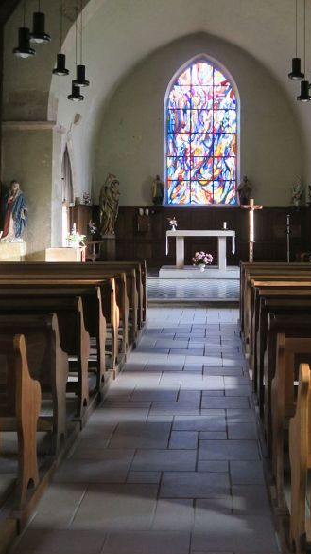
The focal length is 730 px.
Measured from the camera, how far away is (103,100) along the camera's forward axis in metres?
18.8

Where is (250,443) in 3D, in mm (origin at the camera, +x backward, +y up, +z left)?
(-4507, -1013, -587)

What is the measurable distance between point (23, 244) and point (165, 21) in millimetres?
7635

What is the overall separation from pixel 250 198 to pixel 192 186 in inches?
66.6

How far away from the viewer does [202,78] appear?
19.8m

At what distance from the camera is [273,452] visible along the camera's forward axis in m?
3.78

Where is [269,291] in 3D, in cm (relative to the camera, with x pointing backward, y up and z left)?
(-589, -11, -93)

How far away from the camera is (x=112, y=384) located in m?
6.16

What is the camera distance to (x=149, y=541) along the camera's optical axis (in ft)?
10.4

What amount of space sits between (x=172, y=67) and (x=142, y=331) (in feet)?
40.3

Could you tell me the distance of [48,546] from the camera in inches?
124

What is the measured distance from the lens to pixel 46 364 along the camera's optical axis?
167 inches

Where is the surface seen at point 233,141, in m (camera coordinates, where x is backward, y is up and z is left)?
(-19.98, 3.78, -2.19)

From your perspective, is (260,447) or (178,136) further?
(178,136)

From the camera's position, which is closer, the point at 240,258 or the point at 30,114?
the point at 30,114

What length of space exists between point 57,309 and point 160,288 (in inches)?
352

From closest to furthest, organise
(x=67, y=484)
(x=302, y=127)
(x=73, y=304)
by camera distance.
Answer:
(x=67, y=484) → (x=73, y=304) → (x=302, y=127)

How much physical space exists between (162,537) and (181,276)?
41.9 ft

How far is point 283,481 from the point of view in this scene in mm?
3545

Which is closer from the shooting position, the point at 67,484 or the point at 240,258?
the point at 67,484

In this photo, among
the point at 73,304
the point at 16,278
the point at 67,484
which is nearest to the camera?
the point at 67,484

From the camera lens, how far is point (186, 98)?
19864mm

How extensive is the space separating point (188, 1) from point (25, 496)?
15116mm
